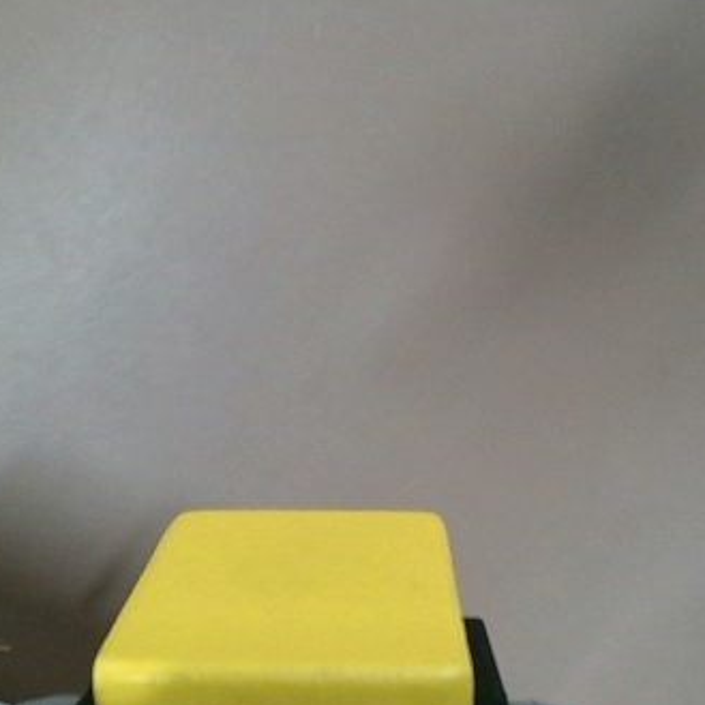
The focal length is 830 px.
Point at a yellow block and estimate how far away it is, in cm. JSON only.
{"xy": [283, 667], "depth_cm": 11.5}
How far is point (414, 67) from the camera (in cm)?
44.8
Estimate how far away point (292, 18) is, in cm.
43.9
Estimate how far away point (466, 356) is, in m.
0.490
